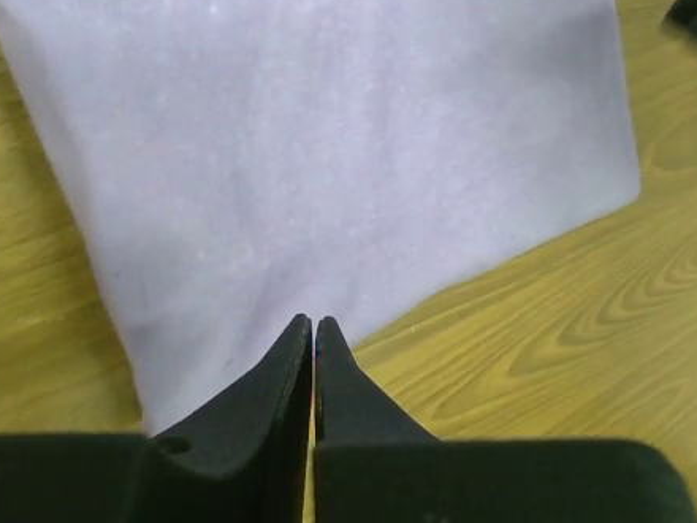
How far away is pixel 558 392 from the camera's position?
12.14 inches

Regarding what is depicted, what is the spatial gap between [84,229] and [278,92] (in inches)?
2.86

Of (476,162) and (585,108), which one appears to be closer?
(476,162)

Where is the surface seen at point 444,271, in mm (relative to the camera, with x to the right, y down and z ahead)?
(39, 4, 252)

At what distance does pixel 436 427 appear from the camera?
0.872 ft

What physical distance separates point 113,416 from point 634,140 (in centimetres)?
26.9

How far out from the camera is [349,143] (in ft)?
0.708

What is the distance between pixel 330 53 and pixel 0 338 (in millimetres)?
133

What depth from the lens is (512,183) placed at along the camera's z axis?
266mm

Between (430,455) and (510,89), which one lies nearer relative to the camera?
(430,455)

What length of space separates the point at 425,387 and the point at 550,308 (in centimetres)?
7.9

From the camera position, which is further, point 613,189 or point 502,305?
point 613,189

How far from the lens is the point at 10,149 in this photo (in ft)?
0.530

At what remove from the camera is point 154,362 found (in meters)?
0.189

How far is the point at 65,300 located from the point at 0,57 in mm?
67

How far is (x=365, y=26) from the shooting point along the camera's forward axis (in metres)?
0.212

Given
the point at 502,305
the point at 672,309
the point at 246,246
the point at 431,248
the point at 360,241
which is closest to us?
the point at 246,246

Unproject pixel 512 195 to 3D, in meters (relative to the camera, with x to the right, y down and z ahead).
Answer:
(0.070, -0.028, 0.267)

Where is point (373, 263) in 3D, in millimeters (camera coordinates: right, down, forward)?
(9, 1, 231)

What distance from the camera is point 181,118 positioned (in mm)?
179

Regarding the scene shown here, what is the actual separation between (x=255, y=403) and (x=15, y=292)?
0.110 metres

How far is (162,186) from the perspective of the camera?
0.582 ft

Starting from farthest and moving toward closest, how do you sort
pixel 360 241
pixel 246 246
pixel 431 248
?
pixel 431 248 > pixel 360 241 > pixel 246 246
